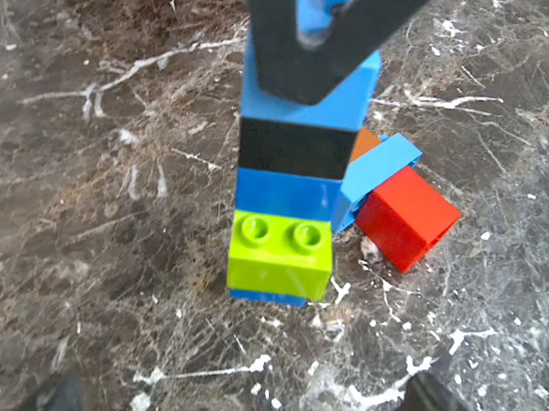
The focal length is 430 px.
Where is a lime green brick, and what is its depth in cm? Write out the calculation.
Pixel: (280, 257)
Edge pixels: (229, 249), (331, 262)
Size in pixels = √((331 − 229)² + (262 − 249)²) = 103 px
True size ≈ 3.1 cm
Depth = focal length × true size / size in pixels = 430 × 3.1 / 103 = 12.9 cm
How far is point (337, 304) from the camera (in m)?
0.23
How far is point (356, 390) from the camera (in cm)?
20.3
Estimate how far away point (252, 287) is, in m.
0.14
